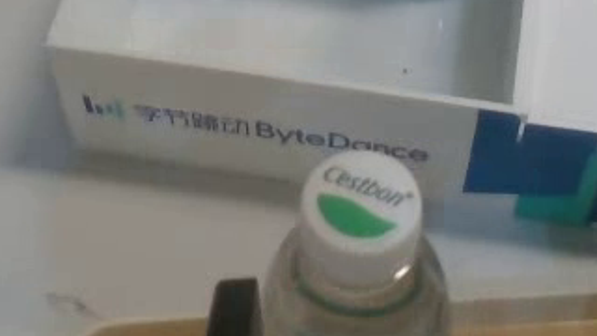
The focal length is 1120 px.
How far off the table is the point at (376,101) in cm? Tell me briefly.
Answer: Relative to the table, the height of the point at (376,101) is 7.5 centimetres.
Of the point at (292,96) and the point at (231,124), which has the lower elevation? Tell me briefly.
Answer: The one that's lower is the point at (231,124).
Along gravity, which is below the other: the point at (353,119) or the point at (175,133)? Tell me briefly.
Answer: The one that's lower is the point at (175,133).
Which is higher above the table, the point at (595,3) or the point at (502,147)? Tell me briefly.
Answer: The one that's higher is the point at (595,3).
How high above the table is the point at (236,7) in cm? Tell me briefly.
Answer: Relative to the table, the height of the point at (236,7) is 0.0 centimetres.
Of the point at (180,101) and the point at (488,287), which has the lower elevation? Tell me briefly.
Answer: Of the point at (180,101) and the point at (488,287), the point at (488,287) is lower.
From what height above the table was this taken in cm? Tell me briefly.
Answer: The lens's height over the table is 44.5 centimetres.
